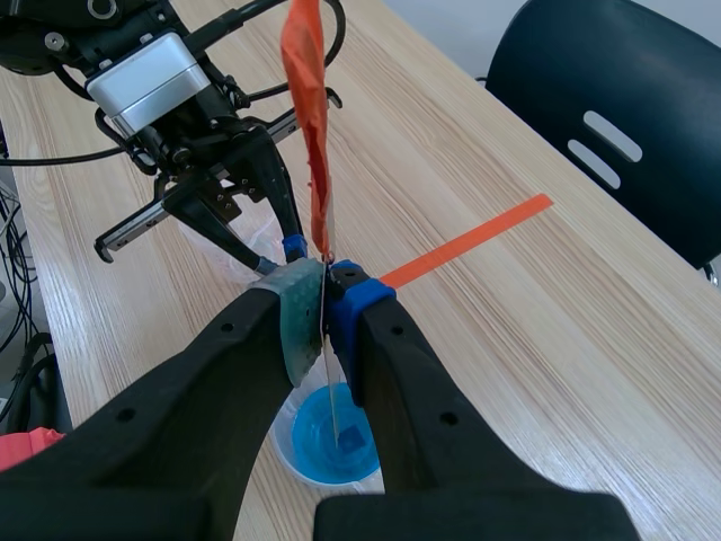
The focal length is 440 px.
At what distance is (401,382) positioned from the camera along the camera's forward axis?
7.4 cm

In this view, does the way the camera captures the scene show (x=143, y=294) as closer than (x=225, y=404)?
No

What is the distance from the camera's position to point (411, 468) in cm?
6.6

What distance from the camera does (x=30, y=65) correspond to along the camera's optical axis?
8.60 inches

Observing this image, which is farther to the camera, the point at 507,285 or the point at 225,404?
the point at 507,285

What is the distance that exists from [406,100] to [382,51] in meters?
0.116

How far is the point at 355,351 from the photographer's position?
103 mm

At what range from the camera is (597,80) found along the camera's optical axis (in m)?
0.627

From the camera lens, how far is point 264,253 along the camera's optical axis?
47.6cm

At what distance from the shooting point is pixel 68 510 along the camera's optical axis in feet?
0.145

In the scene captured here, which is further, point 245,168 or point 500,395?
point 500,395

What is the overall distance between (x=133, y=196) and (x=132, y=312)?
15.7 cm

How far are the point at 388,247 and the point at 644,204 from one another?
16.45 inches

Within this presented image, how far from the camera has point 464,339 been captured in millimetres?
423

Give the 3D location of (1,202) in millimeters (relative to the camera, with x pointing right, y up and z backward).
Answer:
(-864, 156, -1026)

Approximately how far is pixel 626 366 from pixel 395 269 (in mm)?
237

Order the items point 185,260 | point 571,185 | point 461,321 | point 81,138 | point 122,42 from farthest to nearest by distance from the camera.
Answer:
1. point 81,138
2. point 571,185
3. point 185,260
4. point 461,321
5. point 122,42

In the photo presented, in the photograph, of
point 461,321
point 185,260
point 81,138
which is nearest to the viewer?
point 461,321

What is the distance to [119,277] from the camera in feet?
1.526

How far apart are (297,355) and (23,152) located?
64.8 cm

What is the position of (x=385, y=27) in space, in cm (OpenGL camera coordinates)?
(2.8, 37.8, -68.6)

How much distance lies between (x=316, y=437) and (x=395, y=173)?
12.36 inches

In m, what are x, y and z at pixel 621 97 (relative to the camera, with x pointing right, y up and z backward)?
(0.356, 0.240, -0.612)
